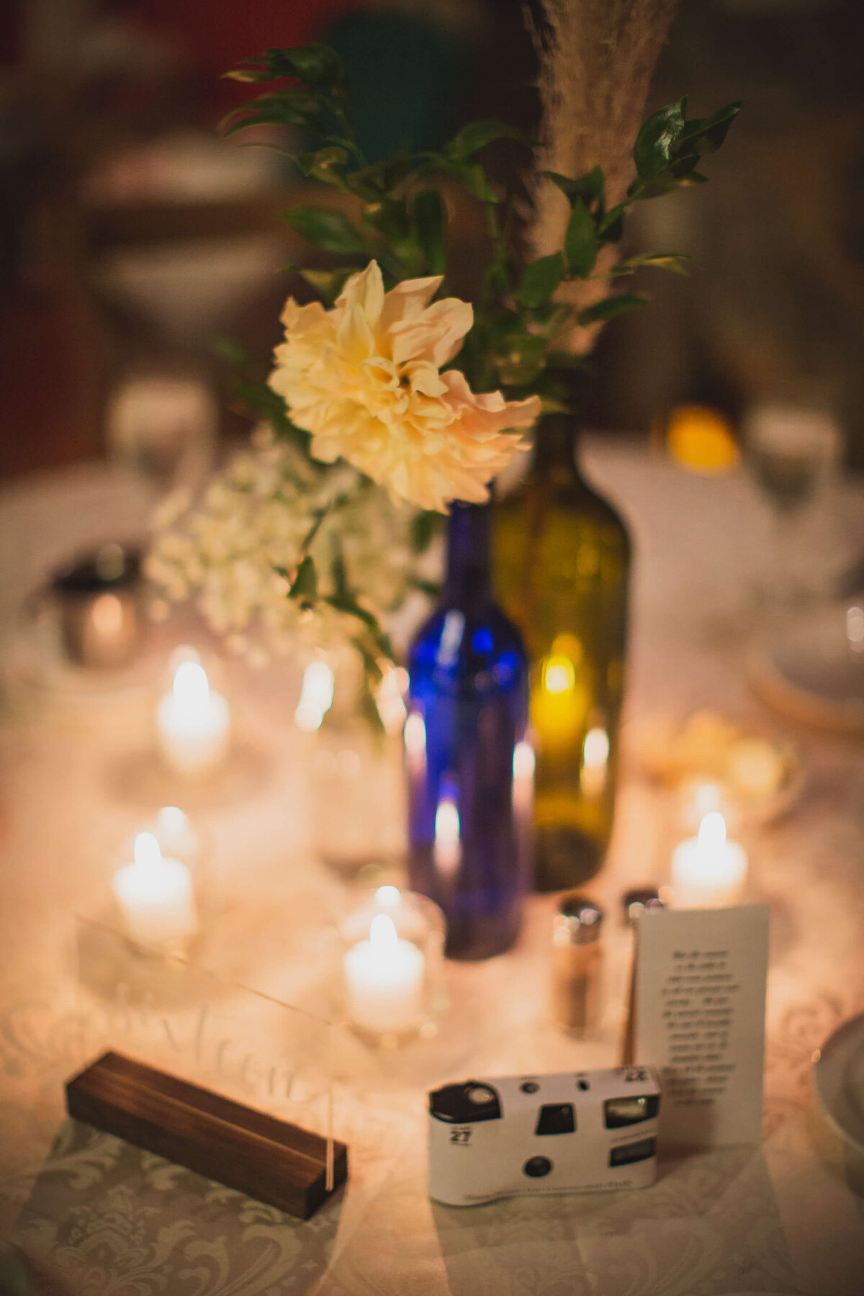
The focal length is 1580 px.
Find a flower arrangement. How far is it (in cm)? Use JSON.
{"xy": [413, 343], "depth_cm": 73.8}
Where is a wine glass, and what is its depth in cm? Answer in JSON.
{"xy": [789, 487], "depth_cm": 130.3}
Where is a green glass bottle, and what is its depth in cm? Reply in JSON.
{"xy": [567, 647], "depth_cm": 97.8}
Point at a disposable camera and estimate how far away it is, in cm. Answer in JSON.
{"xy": [543, 1134], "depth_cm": 76.9}
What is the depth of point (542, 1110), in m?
0.765
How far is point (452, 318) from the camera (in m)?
0.738
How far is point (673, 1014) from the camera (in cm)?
80.3
